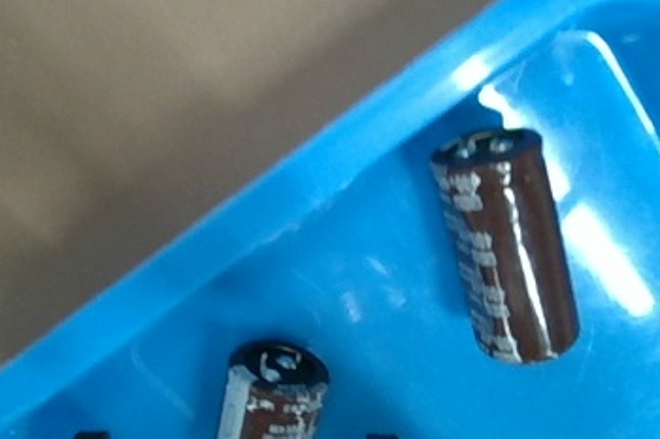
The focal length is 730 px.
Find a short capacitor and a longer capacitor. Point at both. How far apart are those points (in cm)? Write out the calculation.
Short capacitor: at (272, 430), depth ≈ 20.8 cm
Longer capacitor: at (506, 245), depth ≈ 19.1 cm
Difference across the image ≈ 8.1 cm
Depth difference = 20.8 − 19.1 = 1.7 cm
Total distance = √(difference across the image² + depth difference²) = √(8.1² + 1.7²) = 8.3 cm
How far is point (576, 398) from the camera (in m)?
0.24
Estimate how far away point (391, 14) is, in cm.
20.0
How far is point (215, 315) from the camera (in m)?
0.23
